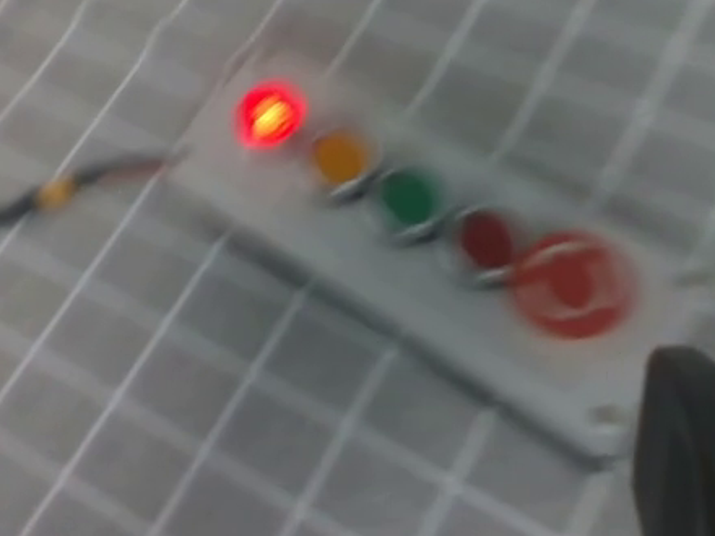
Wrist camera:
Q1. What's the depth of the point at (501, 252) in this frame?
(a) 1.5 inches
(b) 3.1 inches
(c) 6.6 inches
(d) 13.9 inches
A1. d

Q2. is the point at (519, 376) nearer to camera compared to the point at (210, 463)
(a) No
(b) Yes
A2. b

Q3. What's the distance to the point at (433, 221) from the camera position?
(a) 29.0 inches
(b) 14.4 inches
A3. b

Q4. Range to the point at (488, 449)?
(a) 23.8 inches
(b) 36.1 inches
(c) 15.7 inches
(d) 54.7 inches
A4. c

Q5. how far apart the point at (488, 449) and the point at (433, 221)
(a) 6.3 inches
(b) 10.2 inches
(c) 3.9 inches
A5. c

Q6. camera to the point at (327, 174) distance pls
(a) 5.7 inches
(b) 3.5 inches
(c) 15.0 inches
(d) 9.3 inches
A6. c

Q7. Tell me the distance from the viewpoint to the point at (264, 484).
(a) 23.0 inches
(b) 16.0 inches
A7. b

